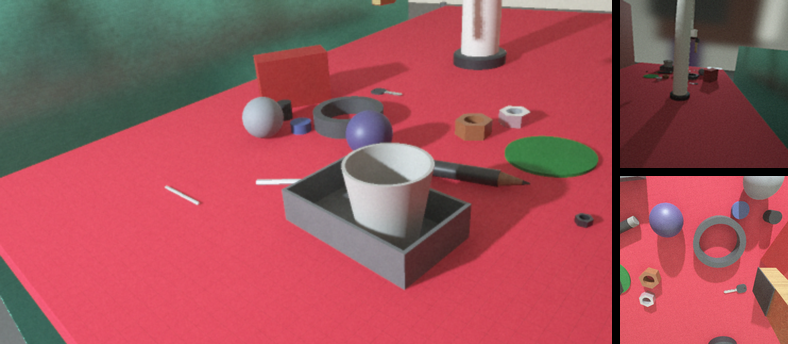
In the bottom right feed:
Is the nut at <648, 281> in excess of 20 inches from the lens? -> nope
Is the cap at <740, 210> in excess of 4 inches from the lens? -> yep
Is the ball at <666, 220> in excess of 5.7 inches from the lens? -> yep
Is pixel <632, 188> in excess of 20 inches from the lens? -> nope
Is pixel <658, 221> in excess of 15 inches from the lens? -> nope
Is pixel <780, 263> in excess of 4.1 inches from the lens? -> yep
